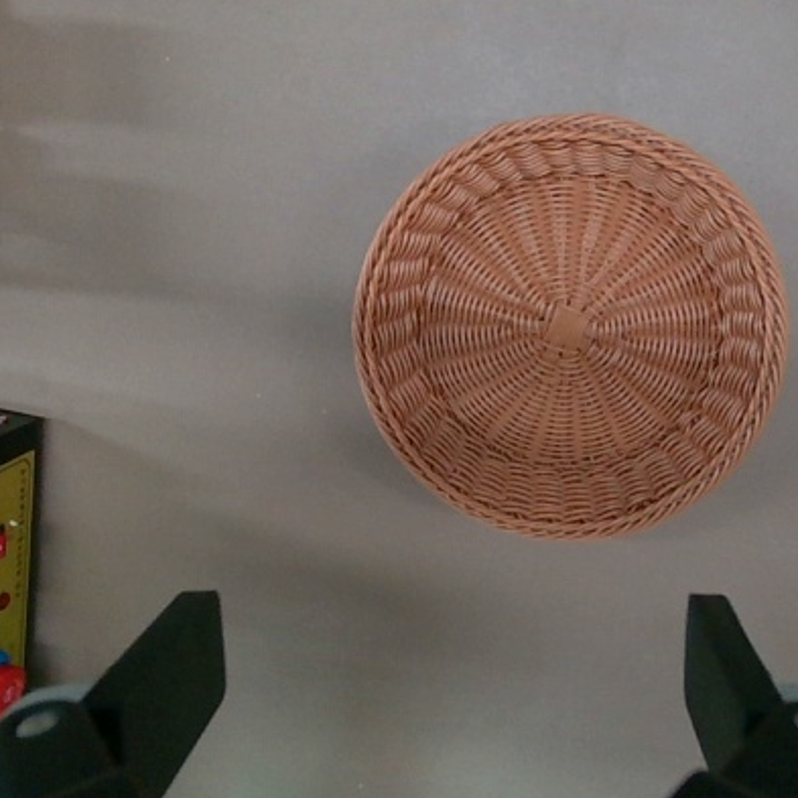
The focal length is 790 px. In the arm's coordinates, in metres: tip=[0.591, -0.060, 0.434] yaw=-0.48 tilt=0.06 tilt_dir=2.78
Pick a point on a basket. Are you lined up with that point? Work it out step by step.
Basket: pixel (567, 325)
Where the gripper would land: (535, 326)
Offset right in the picture ≈ 0.022 m
Offset up in the picture ≈ 0.000 m
Picture right, in the arm's axes = (cos(yaw), sin(yaw)) = (cos(-0.48), sin(-0.48)) = (0.887, -0.462)
Picture up, in the arm's axes = (-sin(yaw), cos(yaw)) = (0.462, 0.887)
Move = offset right × picture right + offset up × picture up = 0.022 × (0.887, -0.462) + 0.000 × (0.462, 0.887) = (0.020, -0.010) m
Goal = tip + move = (0.591, -0.060) + (0.020, -0.010) = (0.611, -0.070) m
Length of the move = √(0.020² + (-0.010)²) = 0.022 m
Lined up (within 0.02 m)? 0.022 ≥ 0.02, so no
